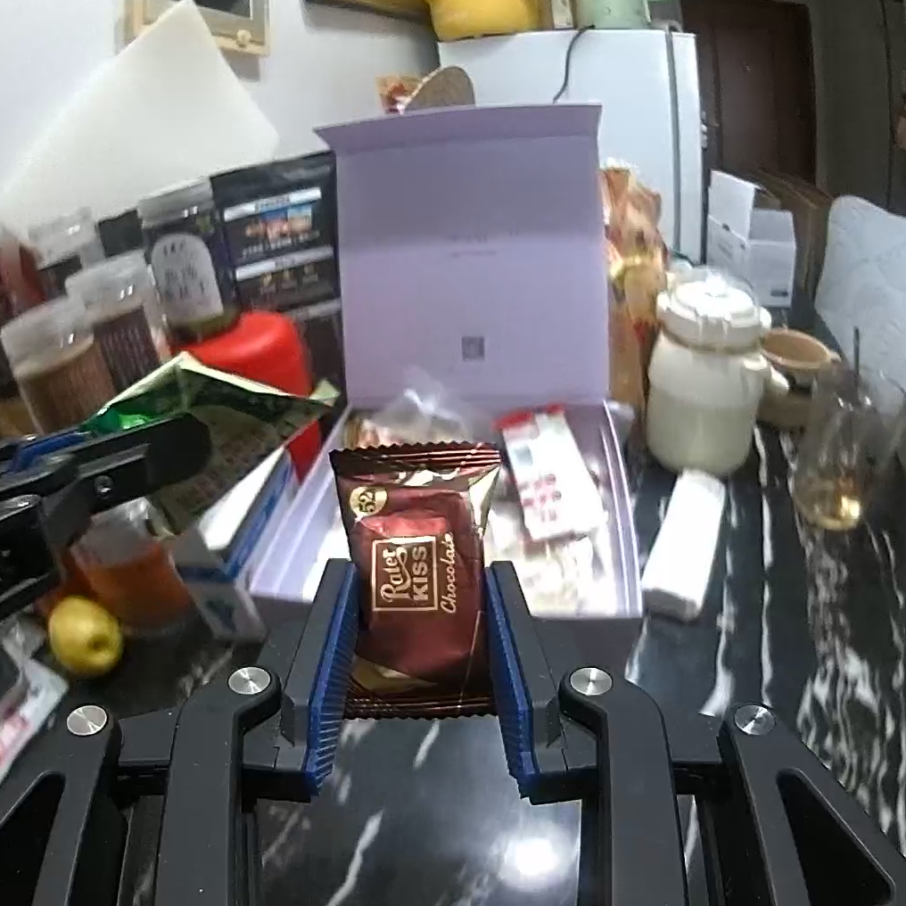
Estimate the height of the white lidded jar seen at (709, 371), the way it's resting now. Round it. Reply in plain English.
As it sits, the white lidded jar seen at (709, 371) is 0.15 m tall.
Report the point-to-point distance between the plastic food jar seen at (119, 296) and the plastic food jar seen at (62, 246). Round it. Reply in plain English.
The straight-line distance between the plastic food jar seen at (119, 296) and the plastic food jar seen at (62, 246) is 0.10 m.
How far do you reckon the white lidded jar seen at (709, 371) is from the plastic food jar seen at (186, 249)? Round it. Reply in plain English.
The white lidded jar seen at (709, 371) and the plastic food jar seen at (186, 249) sit about 0.39 m from each other.
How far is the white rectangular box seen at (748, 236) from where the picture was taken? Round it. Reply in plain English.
From the viewpoint of this photo, the white rectangular box seen at (748, 236) is 0.68 m away.
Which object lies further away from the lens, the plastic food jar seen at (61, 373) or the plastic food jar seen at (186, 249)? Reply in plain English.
Of the plastic food jar seen at (61, 373) and the plastic food jar seen at (186, 249), the one with the larger depth is the plastic food jar seen at (186, 249).
